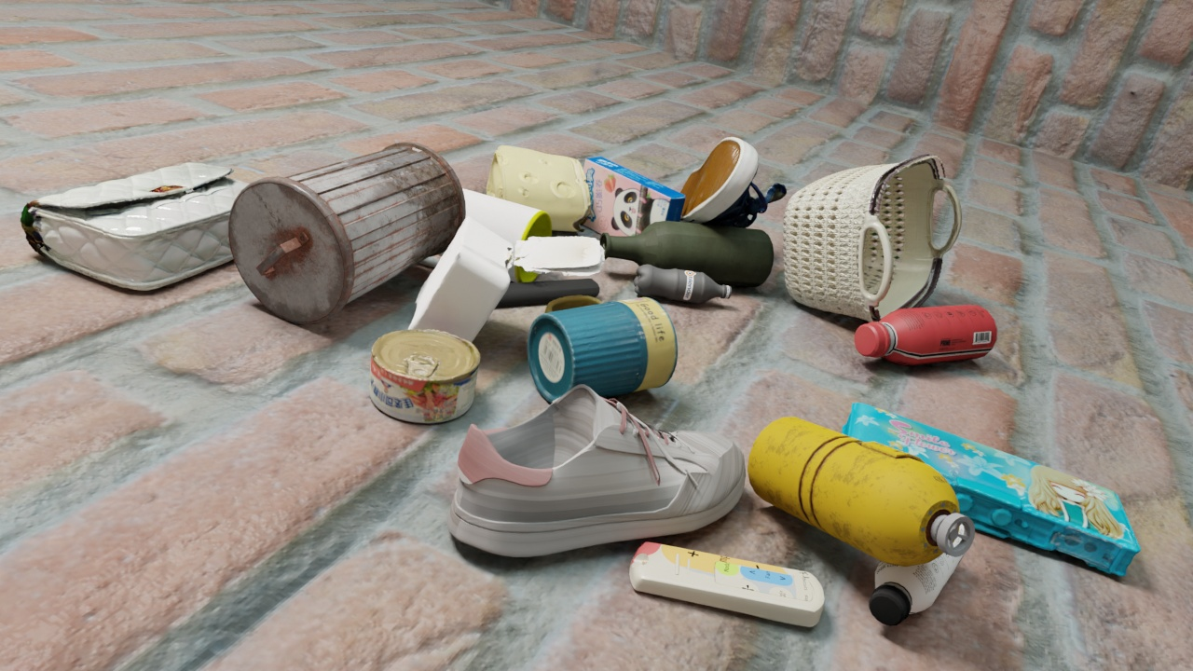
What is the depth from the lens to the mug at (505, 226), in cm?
93.2
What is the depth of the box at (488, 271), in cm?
76.8
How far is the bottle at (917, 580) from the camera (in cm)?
58.5
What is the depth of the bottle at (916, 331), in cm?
93.7
